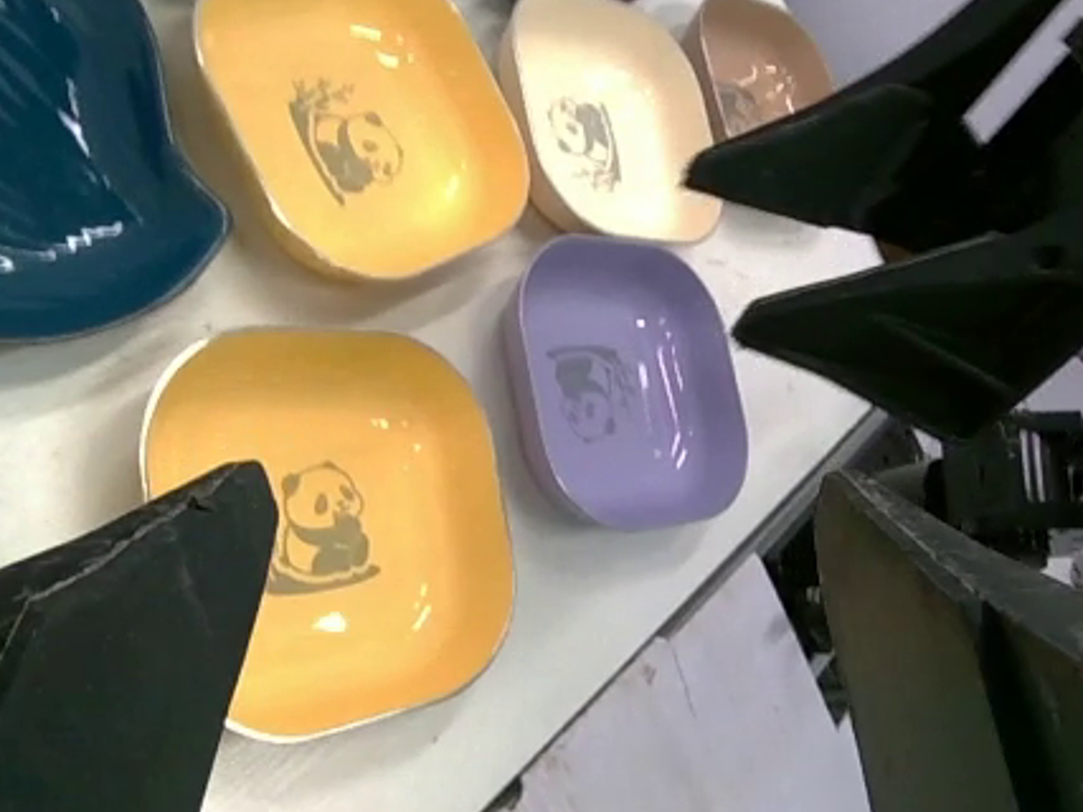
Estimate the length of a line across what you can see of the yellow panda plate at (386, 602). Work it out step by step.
Real span ≈ 14.4 cm
Edge pixels: (278, 331), (391, 711)
Span in the image = √((391 - 278)² + (711 - 331)²) = 396 px
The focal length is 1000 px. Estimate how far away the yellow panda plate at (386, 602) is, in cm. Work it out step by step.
Distance = focal length · real span / span in the image = 1000 · 14.4 / 396 = 36.4 cm
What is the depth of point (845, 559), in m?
0.133
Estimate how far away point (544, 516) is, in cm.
46.7
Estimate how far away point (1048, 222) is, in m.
0.248
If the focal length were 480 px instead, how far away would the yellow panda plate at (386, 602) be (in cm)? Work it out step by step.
Distance = focal length · real span / span in the image = 480 · 14.4 / 396 = 17.5 cm
